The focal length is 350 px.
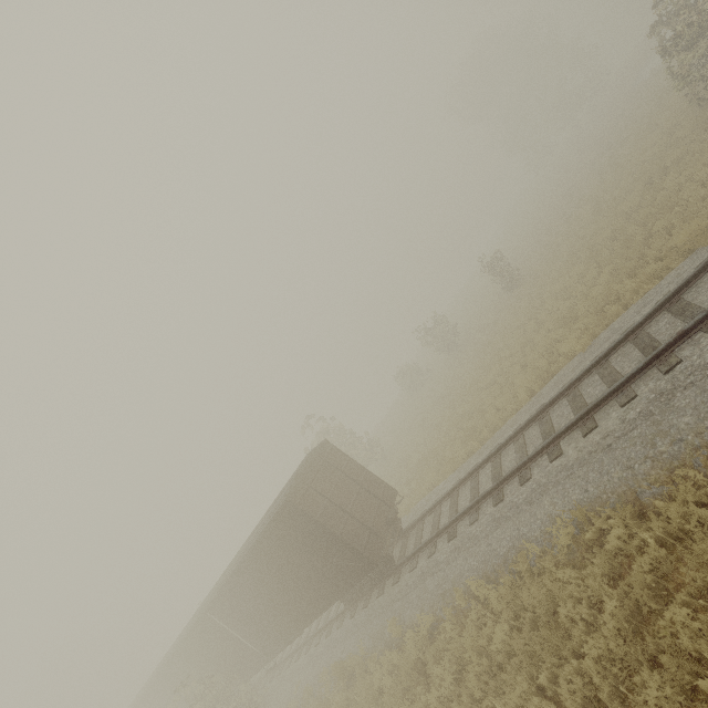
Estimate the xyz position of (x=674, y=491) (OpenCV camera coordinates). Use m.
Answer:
(5.60, 2.41, 6.20)

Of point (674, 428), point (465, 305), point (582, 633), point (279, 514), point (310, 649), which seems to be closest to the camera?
point (582, 633)

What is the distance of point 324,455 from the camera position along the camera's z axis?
13883mm

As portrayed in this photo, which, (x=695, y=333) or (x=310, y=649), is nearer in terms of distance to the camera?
(x=695, y=333)

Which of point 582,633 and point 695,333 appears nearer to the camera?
point 582,633

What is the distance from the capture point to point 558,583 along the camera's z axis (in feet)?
22.4

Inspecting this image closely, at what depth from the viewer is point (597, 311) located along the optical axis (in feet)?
40.9

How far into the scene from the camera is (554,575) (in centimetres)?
684

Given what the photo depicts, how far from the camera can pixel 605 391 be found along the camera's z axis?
8.64m

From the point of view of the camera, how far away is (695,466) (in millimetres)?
6059

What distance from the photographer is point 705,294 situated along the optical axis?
7.68m

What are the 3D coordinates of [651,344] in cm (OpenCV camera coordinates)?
(683, -22, 814)

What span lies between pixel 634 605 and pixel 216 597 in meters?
15.2

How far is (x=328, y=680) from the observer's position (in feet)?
42.1

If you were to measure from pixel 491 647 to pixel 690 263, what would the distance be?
33.6 ft

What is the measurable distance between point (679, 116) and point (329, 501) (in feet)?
78.6

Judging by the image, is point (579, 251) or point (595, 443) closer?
point (595, 443)

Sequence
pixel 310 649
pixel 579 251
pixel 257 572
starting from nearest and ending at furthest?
pixel 257 572 < pixel 310 649 < pixel 579 251

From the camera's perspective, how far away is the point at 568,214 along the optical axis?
992 inches

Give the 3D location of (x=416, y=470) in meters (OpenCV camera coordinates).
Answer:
(3.45, 6.44, 19.55)
